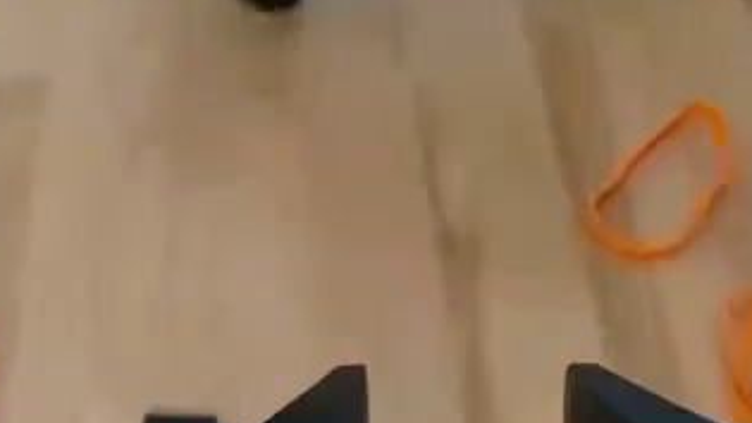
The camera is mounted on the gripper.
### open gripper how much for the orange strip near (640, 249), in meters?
0.037

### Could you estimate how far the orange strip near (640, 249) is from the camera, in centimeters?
26.3

